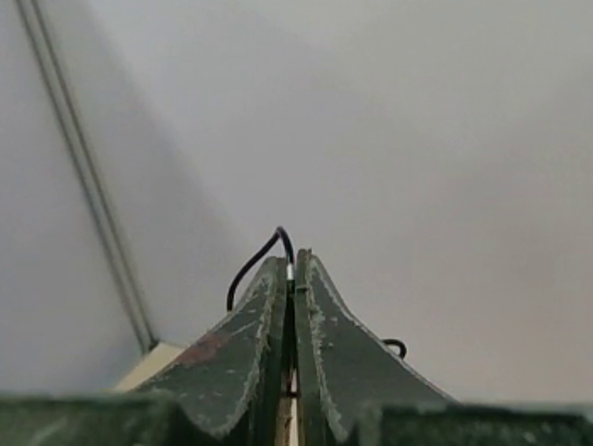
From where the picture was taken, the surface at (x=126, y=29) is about 92.5 centimeters away.
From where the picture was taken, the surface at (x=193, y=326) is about 119.2 centimeters away.
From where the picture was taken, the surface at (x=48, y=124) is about 103.5 centimeters away.
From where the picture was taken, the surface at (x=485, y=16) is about 66.6 centimeters away.
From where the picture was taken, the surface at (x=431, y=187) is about 80.2 centimeters away.
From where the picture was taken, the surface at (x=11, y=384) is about 104.0 centimeters away.
